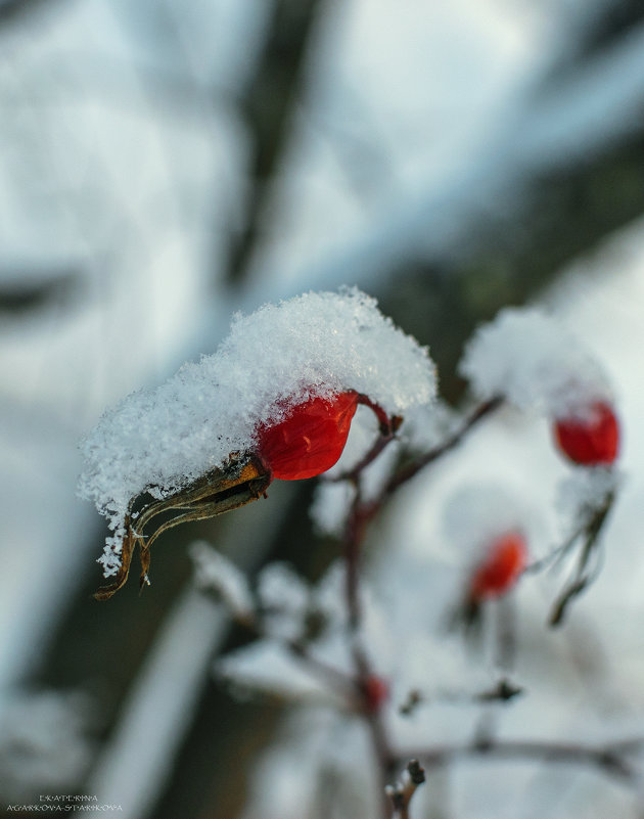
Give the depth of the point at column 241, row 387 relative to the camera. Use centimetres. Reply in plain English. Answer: The camera is 8.9cm from the point at column 241, row 387.
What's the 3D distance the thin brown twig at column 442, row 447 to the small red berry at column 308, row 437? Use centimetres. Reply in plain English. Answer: Close to 3.4cm.
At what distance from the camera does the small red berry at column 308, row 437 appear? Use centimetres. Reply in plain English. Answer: It's roughly 9.7cm from the lens.
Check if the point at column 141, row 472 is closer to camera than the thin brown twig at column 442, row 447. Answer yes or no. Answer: Yes.
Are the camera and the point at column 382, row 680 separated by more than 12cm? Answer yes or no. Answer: Yes.
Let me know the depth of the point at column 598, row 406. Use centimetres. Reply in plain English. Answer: About 12.8cm from the camera.
